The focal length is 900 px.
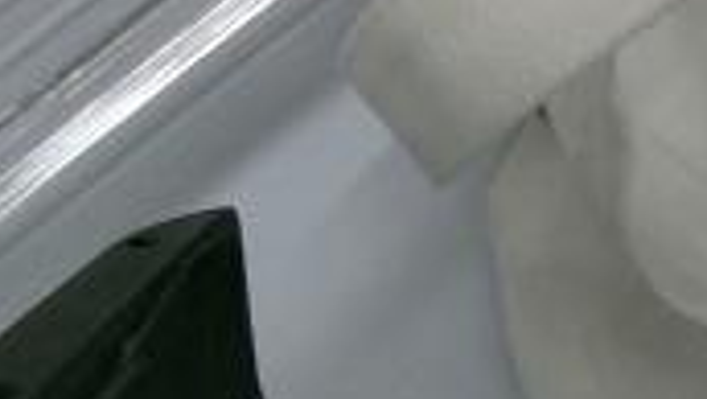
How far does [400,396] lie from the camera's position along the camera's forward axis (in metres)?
0.22

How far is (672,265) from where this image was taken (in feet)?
0.49

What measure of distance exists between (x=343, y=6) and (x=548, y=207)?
66mm

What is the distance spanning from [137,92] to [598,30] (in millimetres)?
134

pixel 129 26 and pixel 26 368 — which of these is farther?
pixel 129 26

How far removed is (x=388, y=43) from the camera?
4.62 inches

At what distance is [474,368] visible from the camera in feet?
0.70

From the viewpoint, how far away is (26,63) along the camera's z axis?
21.4 cm

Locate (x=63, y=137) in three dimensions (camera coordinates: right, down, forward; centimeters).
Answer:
(-6.2, -1.4, 21.5)

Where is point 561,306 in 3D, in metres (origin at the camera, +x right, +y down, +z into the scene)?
(0.048, 0.025, 0.200)

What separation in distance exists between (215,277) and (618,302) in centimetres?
12.8

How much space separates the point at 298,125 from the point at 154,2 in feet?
0.14

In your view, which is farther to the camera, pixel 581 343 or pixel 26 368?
pixel 581 343

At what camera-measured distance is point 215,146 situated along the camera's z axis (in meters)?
0.21

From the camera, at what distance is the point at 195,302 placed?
0.290ft

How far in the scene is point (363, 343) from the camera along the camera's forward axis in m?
0.21

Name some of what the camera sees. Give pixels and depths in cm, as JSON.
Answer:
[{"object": "folded white strap", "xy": [540, 10], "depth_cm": 10.4}]

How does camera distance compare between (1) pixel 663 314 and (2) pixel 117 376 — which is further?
(1) pixel 663 314
